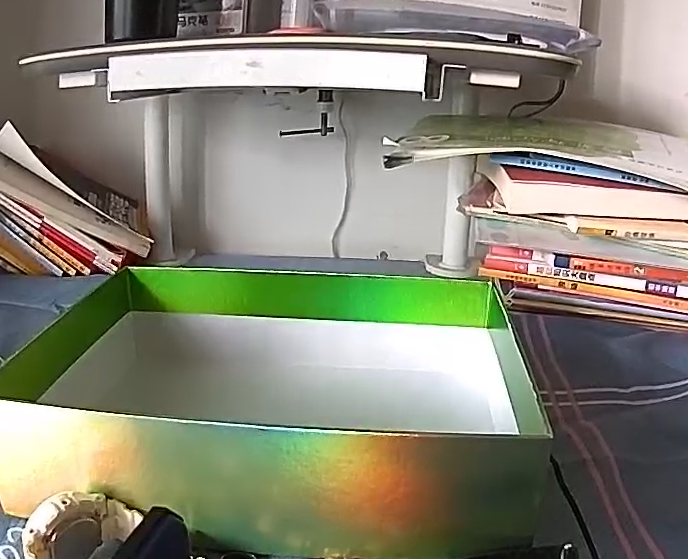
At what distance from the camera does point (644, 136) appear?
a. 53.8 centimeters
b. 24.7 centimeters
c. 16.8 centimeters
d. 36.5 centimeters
a. 53.8 centimeters
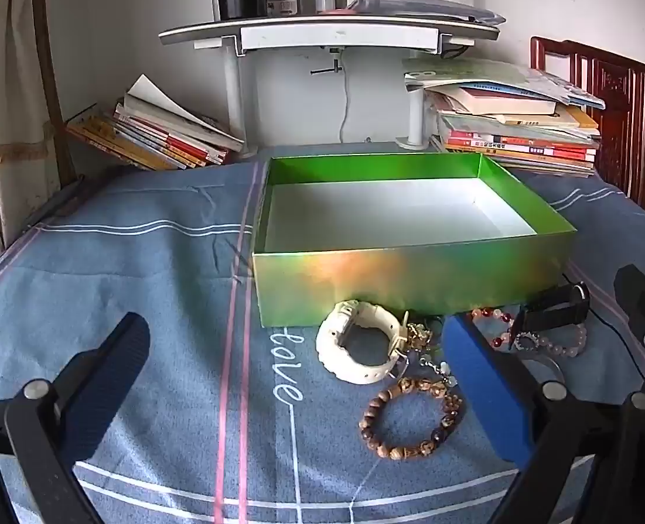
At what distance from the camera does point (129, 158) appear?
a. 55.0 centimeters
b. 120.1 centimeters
a. 55.0 centimeters
